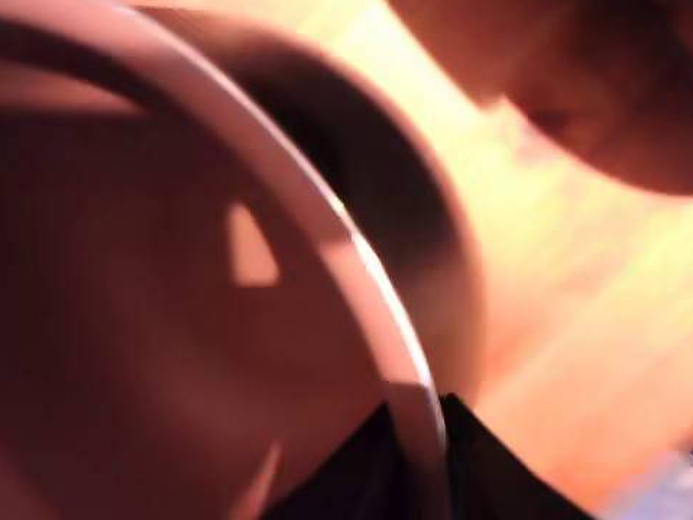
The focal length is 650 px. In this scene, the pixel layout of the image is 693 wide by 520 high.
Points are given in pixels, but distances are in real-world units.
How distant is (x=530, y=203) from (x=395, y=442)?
0.533 ft

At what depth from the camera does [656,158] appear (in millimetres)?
246

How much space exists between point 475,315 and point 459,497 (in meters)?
0.17

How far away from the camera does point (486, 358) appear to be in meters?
0.27

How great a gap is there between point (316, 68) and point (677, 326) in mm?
181

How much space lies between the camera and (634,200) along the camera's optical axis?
0.25 m

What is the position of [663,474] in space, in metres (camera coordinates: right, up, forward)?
(0.144, -0.098, 0.290)

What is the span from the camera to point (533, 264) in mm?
259

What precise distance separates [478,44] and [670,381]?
6.53 inches

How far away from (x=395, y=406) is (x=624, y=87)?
183mm

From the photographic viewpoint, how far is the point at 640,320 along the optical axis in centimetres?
26.7

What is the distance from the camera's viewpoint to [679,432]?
0.28 metres

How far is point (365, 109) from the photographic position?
0.24 m

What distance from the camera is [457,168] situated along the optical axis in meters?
0.25

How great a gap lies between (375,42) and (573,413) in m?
0.18

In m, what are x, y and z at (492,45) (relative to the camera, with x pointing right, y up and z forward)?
(0.052, 0.077, 0.232)

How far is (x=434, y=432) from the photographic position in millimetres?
107

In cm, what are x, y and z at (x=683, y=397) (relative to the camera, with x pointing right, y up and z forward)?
(14.7, -6.0, 27.8)
